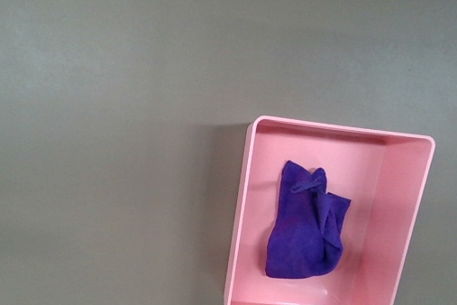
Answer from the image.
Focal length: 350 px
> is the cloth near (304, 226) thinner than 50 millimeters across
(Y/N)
N
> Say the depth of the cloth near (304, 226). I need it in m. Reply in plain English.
The cloth near (304, 226) appears at a camera distance of 0.537 meters.
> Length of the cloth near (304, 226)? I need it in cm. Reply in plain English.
At its longest, the cloth near (304, 226) measures roughly 17.9 centimeters.
